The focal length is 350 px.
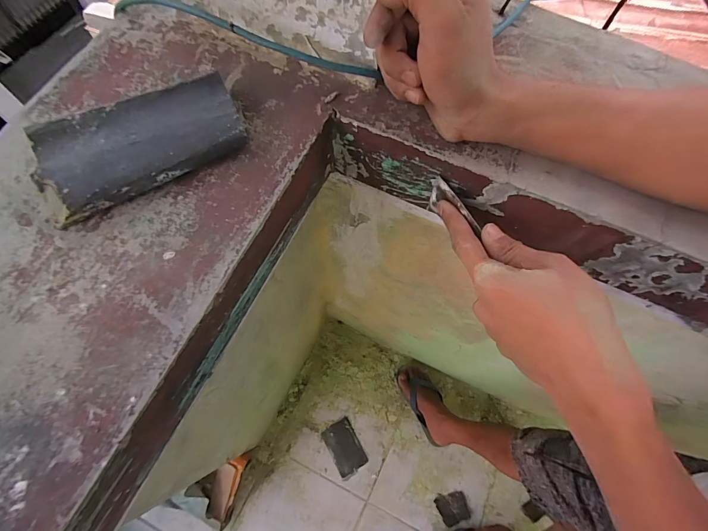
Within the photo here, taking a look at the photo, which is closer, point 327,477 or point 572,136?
point 572,136

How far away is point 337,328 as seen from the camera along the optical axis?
45.39 inches

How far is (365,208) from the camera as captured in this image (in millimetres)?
475

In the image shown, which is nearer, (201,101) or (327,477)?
(201,101)

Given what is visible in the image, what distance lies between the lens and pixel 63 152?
23.4 centimetres

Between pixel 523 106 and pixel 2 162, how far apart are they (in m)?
0.37

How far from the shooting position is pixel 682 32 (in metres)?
1.76

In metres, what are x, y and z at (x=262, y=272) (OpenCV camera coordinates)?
(-0.078, 0.006, 0.297)

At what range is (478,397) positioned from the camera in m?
1.08

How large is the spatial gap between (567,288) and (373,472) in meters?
0.96

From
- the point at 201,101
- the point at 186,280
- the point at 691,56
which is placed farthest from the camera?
the point at 691,56

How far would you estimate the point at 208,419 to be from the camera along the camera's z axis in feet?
1.59

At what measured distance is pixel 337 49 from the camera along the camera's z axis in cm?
28.4

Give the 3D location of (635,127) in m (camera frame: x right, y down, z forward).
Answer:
(0.191, -0.093, 0.237)

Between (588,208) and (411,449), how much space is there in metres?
0.95

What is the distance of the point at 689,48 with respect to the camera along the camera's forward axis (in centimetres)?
174.4

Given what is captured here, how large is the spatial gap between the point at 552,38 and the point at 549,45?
0.035 feet

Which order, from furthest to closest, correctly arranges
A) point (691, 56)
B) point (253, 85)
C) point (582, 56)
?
point (691, 56), point (582, 56), point (253, 85)

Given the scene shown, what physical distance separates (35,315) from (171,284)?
81 mm

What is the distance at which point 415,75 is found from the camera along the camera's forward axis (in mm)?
239

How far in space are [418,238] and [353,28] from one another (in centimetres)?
28.3

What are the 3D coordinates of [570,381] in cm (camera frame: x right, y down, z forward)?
(12.8, 6.9, 20.7)

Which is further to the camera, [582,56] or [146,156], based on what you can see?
[582,56]
